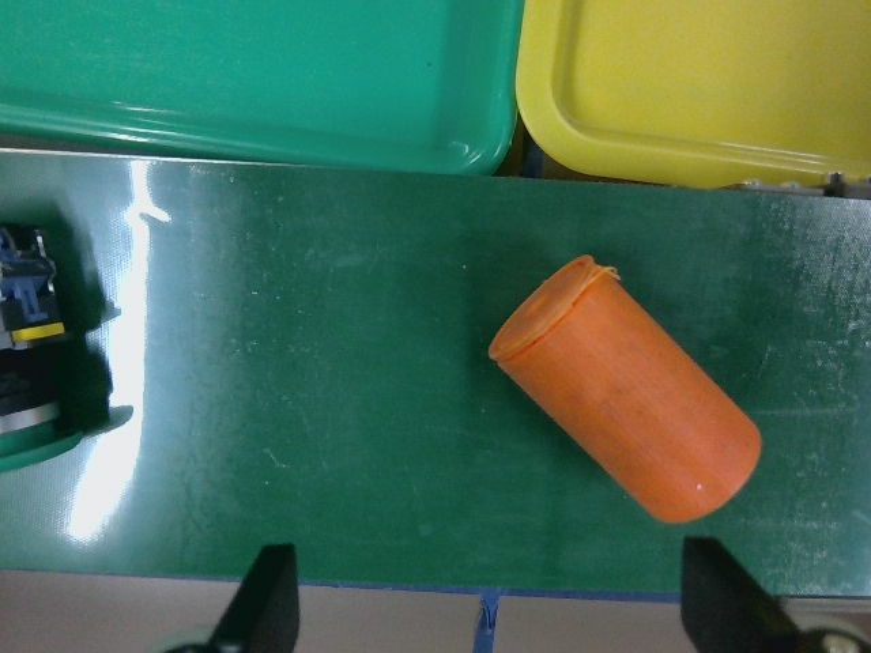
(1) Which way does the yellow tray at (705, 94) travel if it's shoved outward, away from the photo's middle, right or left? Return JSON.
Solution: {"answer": "right"}
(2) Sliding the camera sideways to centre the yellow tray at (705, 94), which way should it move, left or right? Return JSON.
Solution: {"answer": "right"}
